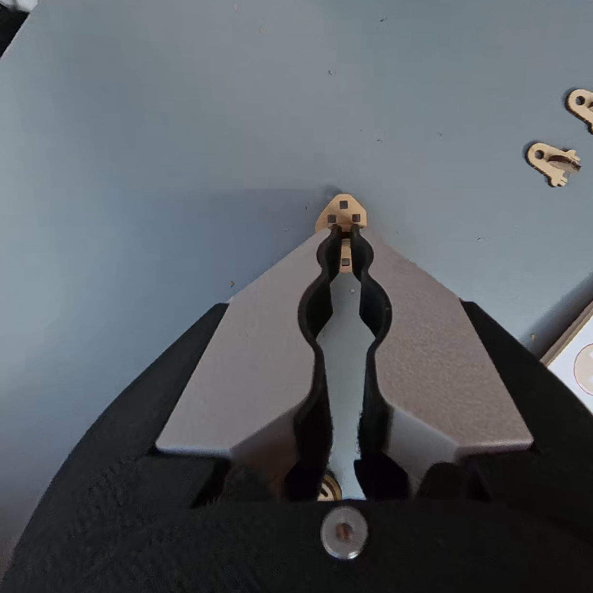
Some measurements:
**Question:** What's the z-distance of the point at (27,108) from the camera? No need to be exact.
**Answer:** 18 centimetres.

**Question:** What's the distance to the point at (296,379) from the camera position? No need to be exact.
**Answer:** 8 centimetres.

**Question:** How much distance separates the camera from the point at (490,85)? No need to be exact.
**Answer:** 15 centimetres.

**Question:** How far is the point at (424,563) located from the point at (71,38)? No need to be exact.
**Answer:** 22 centimetres.

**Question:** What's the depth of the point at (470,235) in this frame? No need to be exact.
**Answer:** 16 centimetres.

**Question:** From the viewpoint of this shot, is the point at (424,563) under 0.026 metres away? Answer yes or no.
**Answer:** No.

